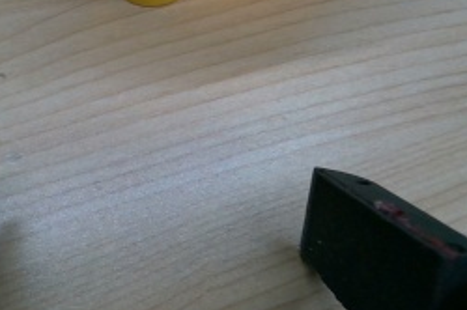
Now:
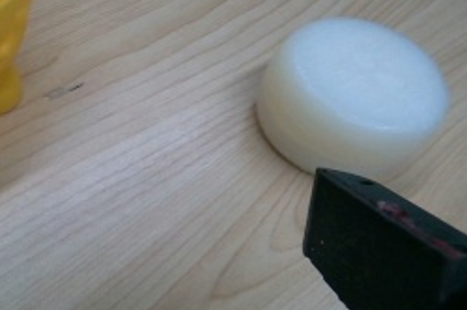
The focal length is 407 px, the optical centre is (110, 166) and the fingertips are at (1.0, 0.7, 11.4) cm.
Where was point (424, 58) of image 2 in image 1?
out of view
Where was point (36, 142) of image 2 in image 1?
[356, 19]
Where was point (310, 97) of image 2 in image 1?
out of view
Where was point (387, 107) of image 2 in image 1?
out of view
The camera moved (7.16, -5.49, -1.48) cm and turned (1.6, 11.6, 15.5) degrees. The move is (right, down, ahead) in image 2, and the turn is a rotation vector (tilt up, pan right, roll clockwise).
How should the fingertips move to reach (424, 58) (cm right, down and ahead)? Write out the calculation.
In image 1: out of view, so can't triangulate
Depth ≈ 15.8 cm
Right of the camera ≈ 12.4 cm
Down from the camera ≈ -4.2 cm
From the fingertips = (right, down, depth) - fingertips = (12.4, -4.2, 15.8) - (1.0, 0.7, 11.4) = (11.4, -4.9, 4.4) cm
Between the fingers? no
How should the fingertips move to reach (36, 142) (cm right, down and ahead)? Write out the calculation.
In image 1: (356, 19)
Lens distortion: small
Without the rotation = (356, 19) rotated by (-1.6, -11.6, -15.5) degrees = (213, -1)
Disparity in x = 213 - 36 = 177 px
Pixels from centre = 213 - 110 = 103 px
Depth = (focal length · move right - pixels from centre · move ahead) / disparity = (407 · 7.16 - 103 · (-1.48)) / 177 = (2914.12 - (-152.44)) / 177 = 3066.56 / 177 = 17.3 cm
Right of the camera = (x - centre x) · depth / focal length = (36 - 110) · 17.3 / 407 = -3.1 cm
Down from the camera = (y - centre y) · depth / focal length = (142 - 166) · 17.3 / 407 = -1.0 cm
From the fingertips = (right, down, depth) - fingertips = (-3.1, -1.0, 17.3) - (1.0, 0.7, 11.4) = (-4.1, -1.7, 5.9) cm
Between the fingers? no
